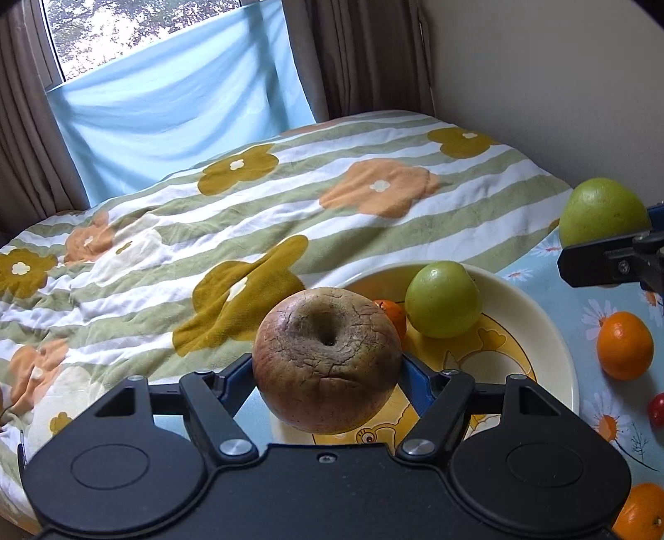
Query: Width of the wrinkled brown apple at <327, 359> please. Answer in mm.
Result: 62mm.
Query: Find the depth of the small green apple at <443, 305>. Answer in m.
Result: 0.192m.
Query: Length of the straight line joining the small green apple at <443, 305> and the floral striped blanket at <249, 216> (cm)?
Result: 61.5cm.
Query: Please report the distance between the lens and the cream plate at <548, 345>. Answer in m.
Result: 0.172m.
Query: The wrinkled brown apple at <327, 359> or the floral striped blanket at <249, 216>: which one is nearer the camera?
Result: The wrinkled brown apple.
